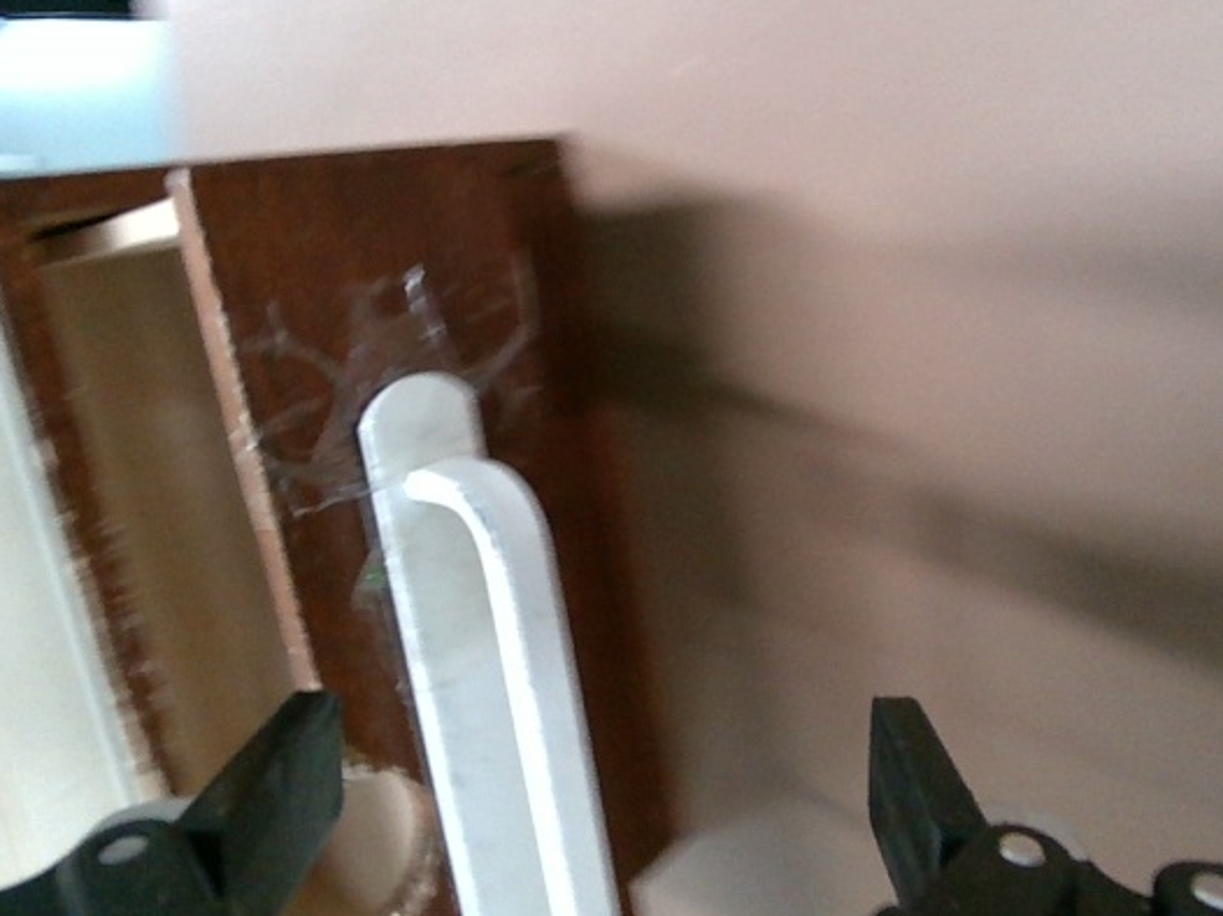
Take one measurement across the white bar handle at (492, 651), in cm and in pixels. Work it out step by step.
Physical size ~ 5.3 cm
Endpoints: (408, 670), (569, 635)
Size in pixels = sqrt((569 - 408)**2 + (670 - 635)**2) = 165 px
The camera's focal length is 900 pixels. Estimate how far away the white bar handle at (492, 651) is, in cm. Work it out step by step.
Depth = focal length * physical size / size in pixels = 900 * 5.3 / 165 = 28.9 cm
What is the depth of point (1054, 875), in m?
0.097
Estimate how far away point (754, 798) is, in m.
0.441
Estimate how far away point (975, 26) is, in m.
0.267
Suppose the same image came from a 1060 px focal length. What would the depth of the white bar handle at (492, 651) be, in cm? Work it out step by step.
Depth = focal length * physical size / size in pixels = 1060 * 5.3 / 165 = 34.0 cm
